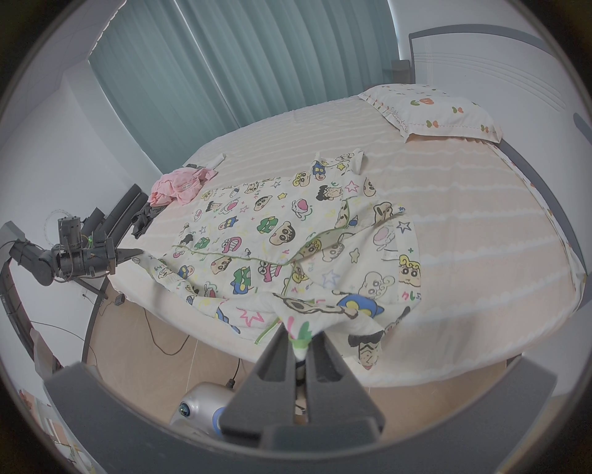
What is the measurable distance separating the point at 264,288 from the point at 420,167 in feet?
1.382

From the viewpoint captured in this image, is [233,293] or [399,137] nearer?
[233,293]

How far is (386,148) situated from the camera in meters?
0.371

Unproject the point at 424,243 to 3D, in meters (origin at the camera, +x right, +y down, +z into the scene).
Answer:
(0.195, 0.010, 0.203)

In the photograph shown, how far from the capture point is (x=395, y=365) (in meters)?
0.139

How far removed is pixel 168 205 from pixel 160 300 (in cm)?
57.7

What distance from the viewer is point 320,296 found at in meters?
0.185

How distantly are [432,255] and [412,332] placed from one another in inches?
4.46

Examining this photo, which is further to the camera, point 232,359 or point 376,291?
point 232,359

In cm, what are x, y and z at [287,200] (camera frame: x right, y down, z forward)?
(-1.8, -8.3, 36.0)

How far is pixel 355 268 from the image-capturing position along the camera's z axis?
20.7 centimetres

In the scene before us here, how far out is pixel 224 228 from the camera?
38.2cm

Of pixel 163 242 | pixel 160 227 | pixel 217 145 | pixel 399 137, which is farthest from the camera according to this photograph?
pixel 217 145

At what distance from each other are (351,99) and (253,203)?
1.043 metres

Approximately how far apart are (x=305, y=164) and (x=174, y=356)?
1.131m

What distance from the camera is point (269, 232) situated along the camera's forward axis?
1.051 ft

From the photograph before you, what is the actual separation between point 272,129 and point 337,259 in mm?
908

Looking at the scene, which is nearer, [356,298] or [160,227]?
[356,298]

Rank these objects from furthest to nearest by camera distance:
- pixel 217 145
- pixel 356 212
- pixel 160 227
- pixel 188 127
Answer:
pixel 188 127 → pixel 217 145 → pixel 160 227 → pixel 356 212

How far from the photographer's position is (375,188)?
299 millimetres

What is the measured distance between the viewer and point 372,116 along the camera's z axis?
0.531 m

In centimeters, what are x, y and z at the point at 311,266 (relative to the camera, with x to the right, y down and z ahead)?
(2.4, 4.3, 23.7)

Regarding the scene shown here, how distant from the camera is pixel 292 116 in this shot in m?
0.899
